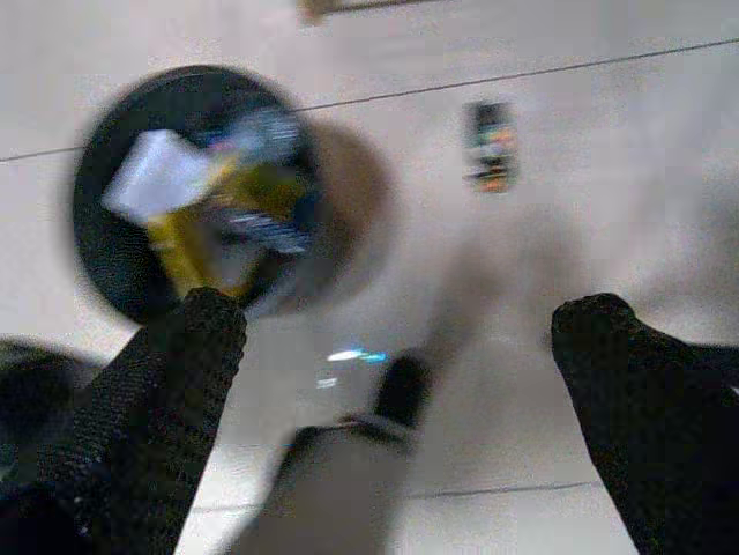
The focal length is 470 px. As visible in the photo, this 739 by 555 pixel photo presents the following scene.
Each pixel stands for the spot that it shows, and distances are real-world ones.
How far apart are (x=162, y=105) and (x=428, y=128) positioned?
1.180ft

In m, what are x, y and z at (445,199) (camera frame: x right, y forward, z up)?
(0.106, 0.663, 0.106)

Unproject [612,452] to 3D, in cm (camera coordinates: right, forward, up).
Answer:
(4.0, 7.8, -3.0)

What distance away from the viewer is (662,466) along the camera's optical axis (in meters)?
0.066

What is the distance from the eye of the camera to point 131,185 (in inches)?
19.77

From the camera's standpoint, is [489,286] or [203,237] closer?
[203,237]

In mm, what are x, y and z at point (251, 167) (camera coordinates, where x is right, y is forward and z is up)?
(-123, 481, 110)

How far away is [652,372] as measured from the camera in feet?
0.233

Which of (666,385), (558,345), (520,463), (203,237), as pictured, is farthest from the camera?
(520,463)

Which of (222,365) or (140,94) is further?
(140,94)

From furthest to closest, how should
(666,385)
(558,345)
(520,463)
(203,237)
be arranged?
1. (520,463)
2. (203,237)
3. (558,345)
4. (666,385)

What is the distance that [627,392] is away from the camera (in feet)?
0.248

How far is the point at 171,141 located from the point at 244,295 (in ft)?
0.628

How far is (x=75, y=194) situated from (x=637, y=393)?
0.516 meters

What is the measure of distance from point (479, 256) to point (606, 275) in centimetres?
17.1

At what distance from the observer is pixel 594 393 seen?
0.085 m

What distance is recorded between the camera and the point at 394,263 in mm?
664

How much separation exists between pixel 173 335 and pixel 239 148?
0.452 m

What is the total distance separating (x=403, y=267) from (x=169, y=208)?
12.29 inches

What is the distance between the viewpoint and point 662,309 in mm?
619

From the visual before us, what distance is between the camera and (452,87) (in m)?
0.679

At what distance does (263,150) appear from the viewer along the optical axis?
0.476m

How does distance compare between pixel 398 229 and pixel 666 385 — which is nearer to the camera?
pixel 666 385
